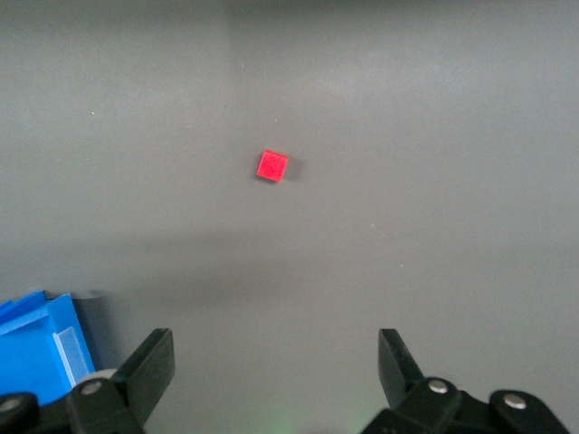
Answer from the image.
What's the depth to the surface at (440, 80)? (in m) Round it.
0.50 m
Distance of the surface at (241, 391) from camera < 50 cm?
nope
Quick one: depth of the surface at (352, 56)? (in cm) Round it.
49 cm
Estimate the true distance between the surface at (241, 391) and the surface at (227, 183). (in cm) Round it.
38 cm
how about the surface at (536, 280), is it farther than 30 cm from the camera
yep
